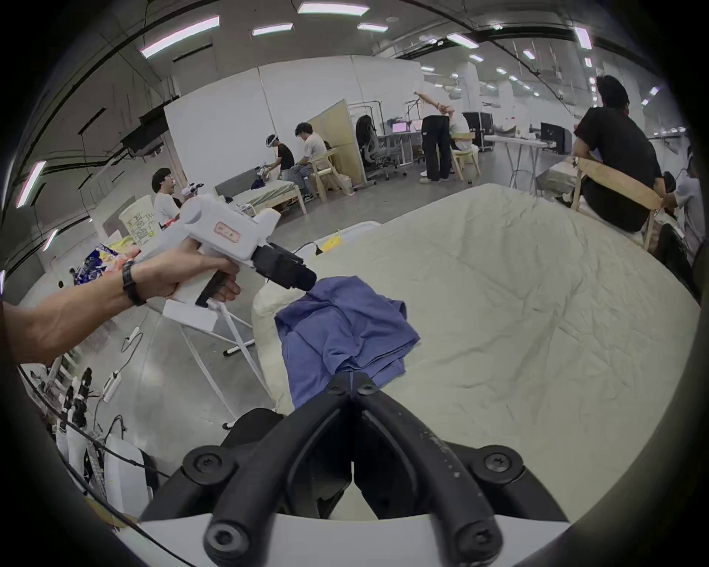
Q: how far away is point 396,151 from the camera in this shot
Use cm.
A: 305.4 cm
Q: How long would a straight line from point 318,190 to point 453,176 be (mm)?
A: 2067 mm
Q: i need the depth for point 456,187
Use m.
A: 2.277 m
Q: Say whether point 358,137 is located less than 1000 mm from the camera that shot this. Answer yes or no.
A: No
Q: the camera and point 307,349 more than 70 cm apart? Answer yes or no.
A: No
